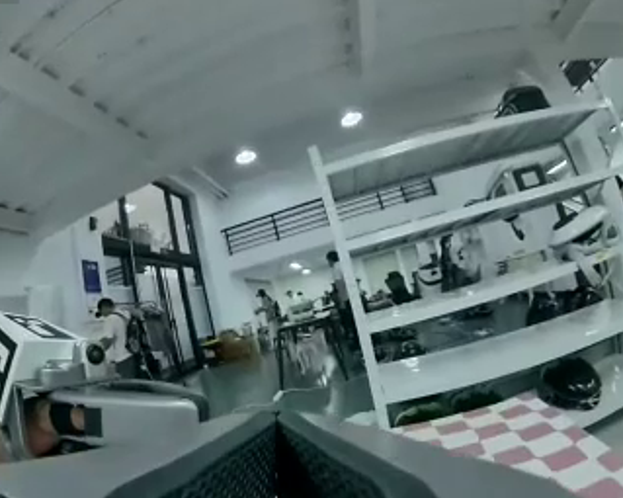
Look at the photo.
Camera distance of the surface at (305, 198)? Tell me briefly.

Estimated at 6.01 m.

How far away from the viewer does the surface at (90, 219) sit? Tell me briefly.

3.61 m or so.

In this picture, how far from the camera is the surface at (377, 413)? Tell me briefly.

1.34 m from the camera.

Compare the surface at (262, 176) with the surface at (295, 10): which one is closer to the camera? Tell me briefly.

The surface at (295, 10) is the nearer one.

